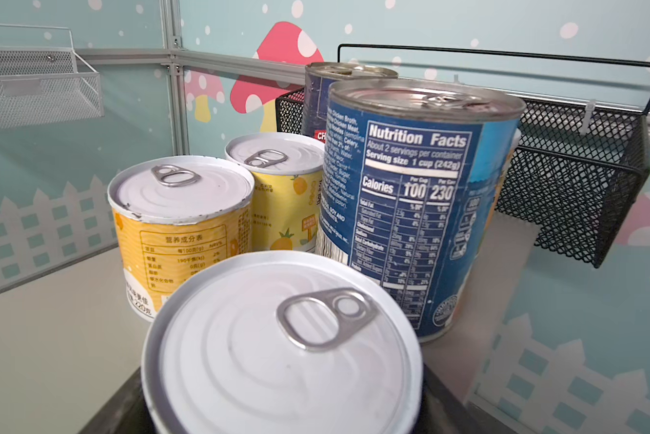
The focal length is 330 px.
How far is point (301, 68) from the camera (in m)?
0.589
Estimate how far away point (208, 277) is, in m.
0.111
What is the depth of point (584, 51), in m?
0.364
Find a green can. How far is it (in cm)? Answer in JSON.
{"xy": [279, 364], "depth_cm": 8.4}
